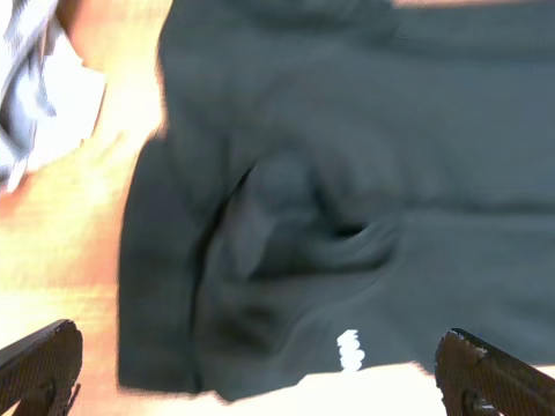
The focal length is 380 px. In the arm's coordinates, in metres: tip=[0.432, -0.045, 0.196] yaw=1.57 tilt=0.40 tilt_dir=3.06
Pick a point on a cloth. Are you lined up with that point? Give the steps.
Cloth: at (379, 200)
Where the gripper would land: (251, 237)
Error right in the image ≈ 0.099 m
Error up in the image ≈ 0.030 m
Image right, in the arm's axes = (cos(yaw), sin(yaw)) = (cos(1.57), sin(1.57)) = (0.001, 1.000)
Image up, in the arm's axes = (-sin(yaw), cos(yaw)) = (-1.000, 0.001)
Move = error right * image right + error up * image up = 0.099 * (0.001, 1.000) + 0.030 * (-1.000, 0.001) = (-0.030, 0.099) m
New position = tip + move = (0.432, -0.045) + (-0.030, 0.099) = (0.402, 0.054) m
Length of the move = sqrt((-0.030)^2 + 0.099^2) = 0.103 m
Lined up (within 0.02 m)? 0.103 >= 0.02, so no
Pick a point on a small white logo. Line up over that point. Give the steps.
Small white logo: at (350, 353)
Where the gripper would land: (251, 237)
Error right in the image ≈ 0.081 m
Error up in the image ≈ -0.094 m
Image right, in the arm's axes = (cos(yaw), sin(yaw)) = (cos(1.57), sin(1.57)) = (0.001, 1.000)
Image up, in the arm's axes = (-sin(yaw), cos(yaw)) = (-1.000, 0.001)
Move = error right * image right + error up * image up = 0.081 * (0.001, 1.000) + (-0.094) * (-1.000, 0.001) = (0.094, 0.081) m
New position = tip + move = (0.432, -0.045) + (0.094, 0.081) = (0.526, 0.036) m
Length of the move = sqrt(0.094^2 + 0.081^2) = 0.124 m
Lined up before the move (within 0.02 m)? 0.124 >= 0.02, so no
